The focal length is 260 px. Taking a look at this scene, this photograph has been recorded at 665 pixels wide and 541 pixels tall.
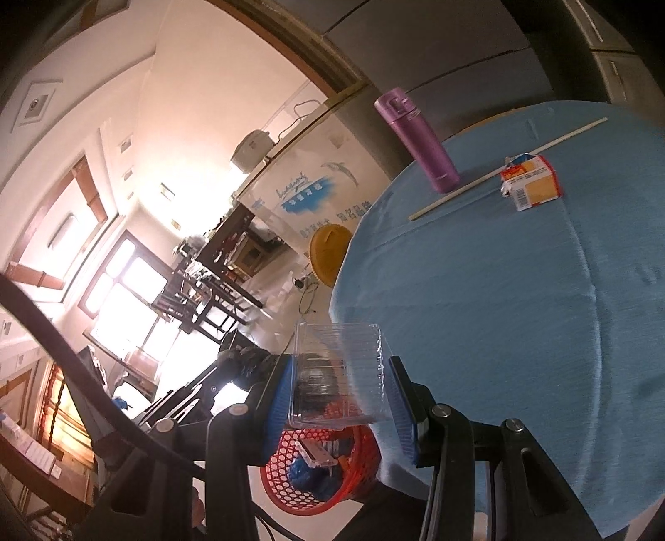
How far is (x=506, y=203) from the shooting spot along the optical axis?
0.321m

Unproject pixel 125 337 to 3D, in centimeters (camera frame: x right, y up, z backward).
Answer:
(-410.5, -84.8, -366.9)

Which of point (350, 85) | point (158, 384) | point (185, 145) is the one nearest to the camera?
point (350, 85)

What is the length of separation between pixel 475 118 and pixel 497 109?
0.289 feet

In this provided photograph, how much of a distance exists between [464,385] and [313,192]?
1.311 meters

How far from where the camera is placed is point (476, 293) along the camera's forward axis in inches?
11.12

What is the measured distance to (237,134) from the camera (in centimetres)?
191.3

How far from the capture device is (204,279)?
2.552 m

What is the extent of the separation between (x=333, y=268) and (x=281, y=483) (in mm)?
1020

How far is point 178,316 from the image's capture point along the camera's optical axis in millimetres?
2423

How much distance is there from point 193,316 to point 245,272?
3.226 ft

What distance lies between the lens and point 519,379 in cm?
18.8

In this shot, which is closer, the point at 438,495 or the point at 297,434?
the point at 438,495

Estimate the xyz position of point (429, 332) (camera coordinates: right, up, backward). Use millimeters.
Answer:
(115, -48, -300)

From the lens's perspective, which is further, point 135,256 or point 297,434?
point 135,256

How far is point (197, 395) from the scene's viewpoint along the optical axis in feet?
0.577

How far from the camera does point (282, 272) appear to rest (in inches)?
103.64
